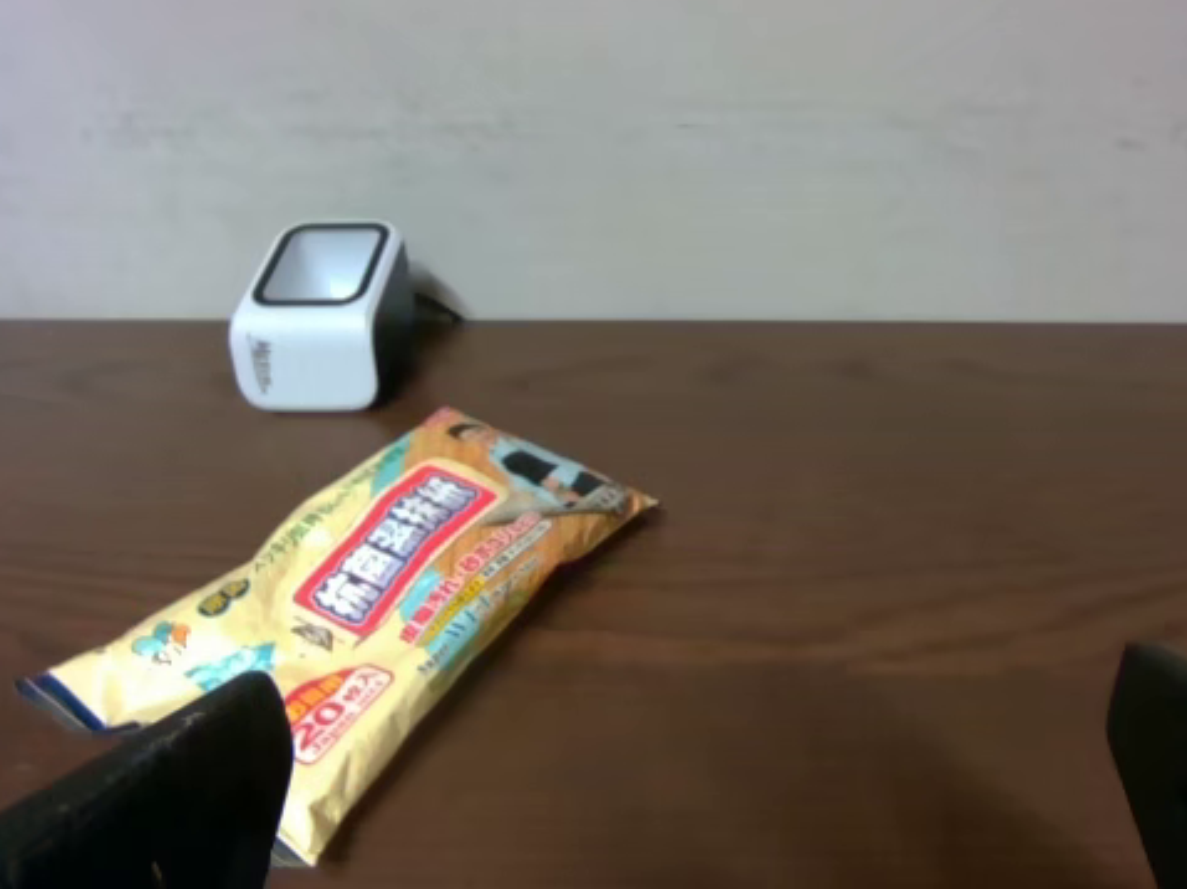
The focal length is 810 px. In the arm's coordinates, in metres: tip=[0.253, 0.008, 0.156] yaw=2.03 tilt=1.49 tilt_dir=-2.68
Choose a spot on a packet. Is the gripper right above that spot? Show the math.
Packet: pixel (408, 557)
Spot straight below the gripper: below the picture
Offset right in the picture ≈ -0.108 m
Offset up in the picture ≈ 0.184 m
Picture right, in the arm's axes = (cos(yaw), sin(yaw)) = (cos(2.03), sin(2.03)) = (-0.443, 0.896)
Picture up, in the arm's axes = (-sin(yaw), cos(yaw)) = (-0.896, -0.443)
Move = offset right × picture right + offset up × picture up = -0.108 × (-0.443, 0.896) + 0.184 × (-0.896, -0.443) = (-0.117, -0.178) m
Goal = tip + move = (0.253, 0.008) + (-0.117, -0.178) = (0.136, -0.170) m
Distance to move = √((-0.117)² + (-0.178)²) = 0.213 m
Lined up (within 0.02 m)? 0.213 ≥ 0.02, so no
